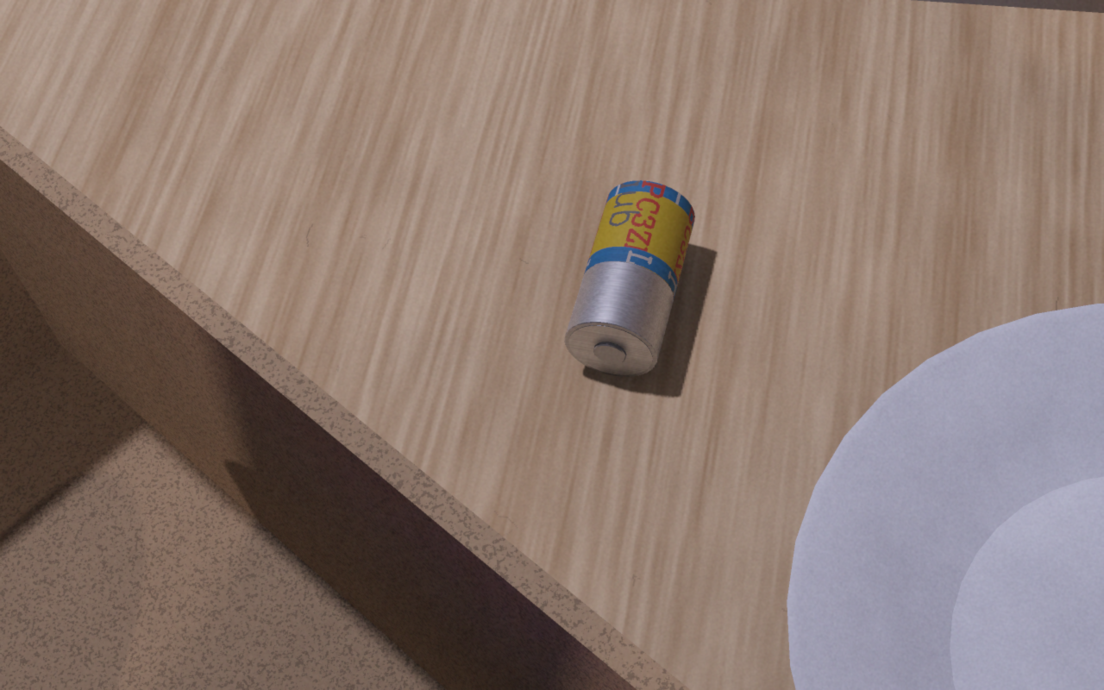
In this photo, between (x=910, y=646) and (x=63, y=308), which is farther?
(x=63, y=308)

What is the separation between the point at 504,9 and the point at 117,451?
196 mm

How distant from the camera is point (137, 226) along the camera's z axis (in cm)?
48.2

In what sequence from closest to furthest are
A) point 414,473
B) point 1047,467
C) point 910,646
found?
point 414,473
point 910,646
point 1047,467

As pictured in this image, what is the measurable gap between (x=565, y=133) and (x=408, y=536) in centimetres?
21.4

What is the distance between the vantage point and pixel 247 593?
40.5 cm

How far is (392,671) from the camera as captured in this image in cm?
39.0

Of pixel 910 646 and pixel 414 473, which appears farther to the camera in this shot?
pixel 910 646

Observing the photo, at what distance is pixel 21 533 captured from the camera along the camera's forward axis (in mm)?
421

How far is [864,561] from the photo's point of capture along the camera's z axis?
0.38 meters

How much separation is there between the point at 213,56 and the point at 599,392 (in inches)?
7.37

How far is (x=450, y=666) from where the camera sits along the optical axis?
36.2 centimetres

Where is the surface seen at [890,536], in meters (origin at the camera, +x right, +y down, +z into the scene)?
(0.084, 0.047, 0.388)

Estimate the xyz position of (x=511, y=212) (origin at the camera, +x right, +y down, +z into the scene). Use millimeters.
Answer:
(-12, -40, 472)

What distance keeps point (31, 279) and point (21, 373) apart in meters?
0.05

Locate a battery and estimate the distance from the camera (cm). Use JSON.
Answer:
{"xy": [630, 279], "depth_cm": 42.3}

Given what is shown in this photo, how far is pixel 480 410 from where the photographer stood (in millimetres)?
434

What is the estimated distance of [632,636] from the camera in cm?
39.3
